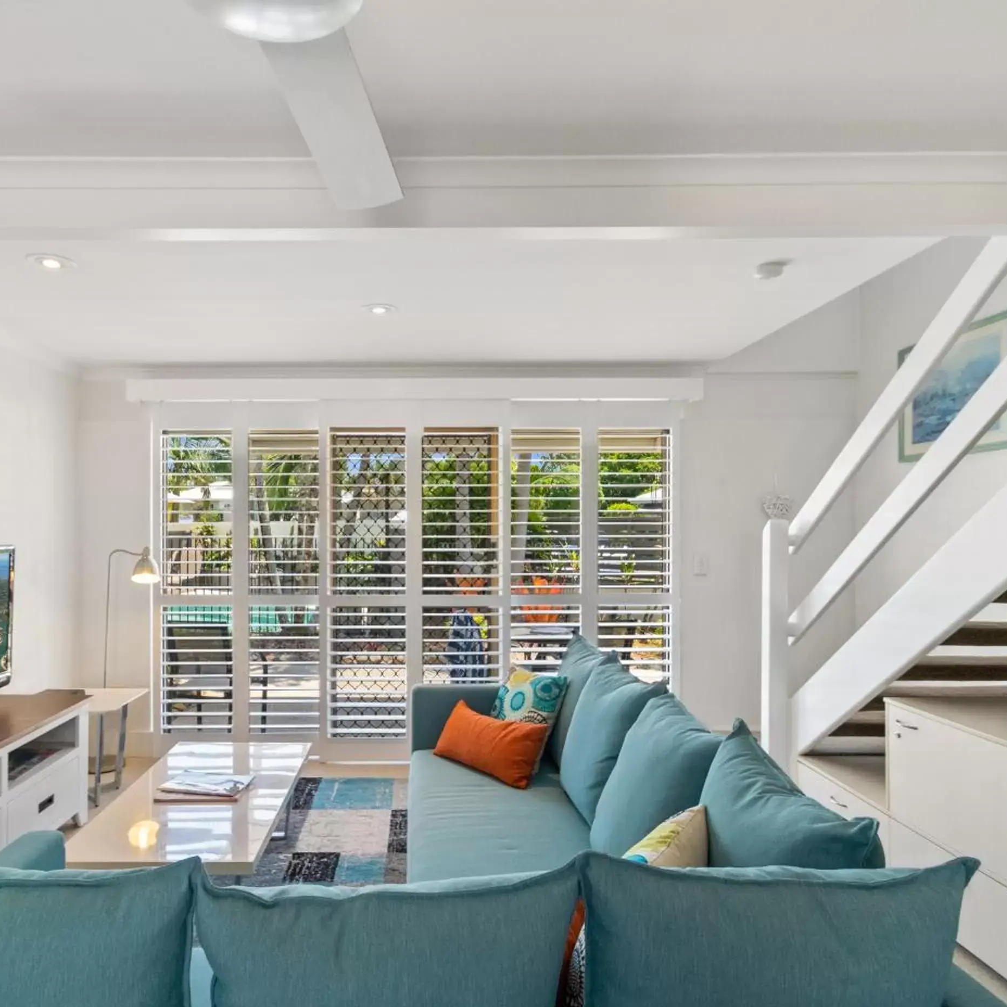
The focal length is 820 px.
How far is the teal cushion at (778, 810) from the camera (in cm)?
144.6
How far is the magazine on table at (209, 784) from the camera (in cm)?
297.5
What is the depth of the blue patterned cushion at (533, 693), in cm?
322.1
